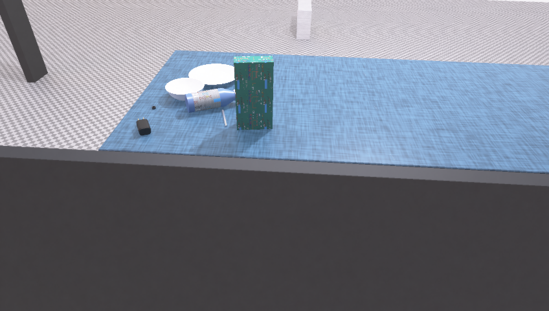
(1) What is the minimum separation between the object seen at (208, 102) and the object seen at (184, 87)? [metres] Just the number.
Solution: 0.009
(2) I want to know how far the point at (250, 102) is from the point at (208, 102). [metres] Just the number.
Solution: 0.150
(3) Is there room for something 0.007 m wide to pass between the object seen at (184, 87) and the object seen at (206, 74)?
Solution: yes
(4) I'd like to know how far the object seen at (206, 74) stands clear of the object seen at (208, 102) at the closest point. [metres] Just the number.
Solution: 0.073
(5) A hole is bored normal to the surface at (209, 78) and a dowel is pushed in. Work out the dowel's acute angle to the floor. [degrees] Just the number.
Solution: 90
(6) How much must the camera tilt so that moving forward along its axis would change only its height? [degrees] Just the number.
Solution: 54
